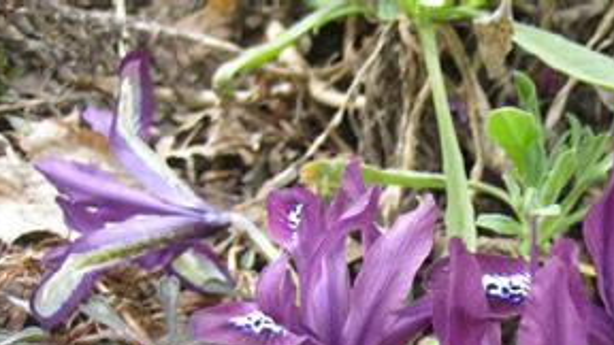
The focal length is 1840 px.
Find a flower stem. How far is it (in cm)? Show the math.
Pixel: (448, 143)
Edge pixels: (425, 18), (470, 248)
Apparent span = sqrt((470 - 425)^2 + (248 - 18)^2) = 234 px
Real span ≈ 4.9 cm
Distance = focal length * real span / apparent span = 1840 * 4.9 / 234 = 38.5 cm
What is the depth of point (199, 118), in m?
0.477
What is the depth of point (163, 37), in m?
0.476
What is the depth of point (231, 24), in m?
0.497
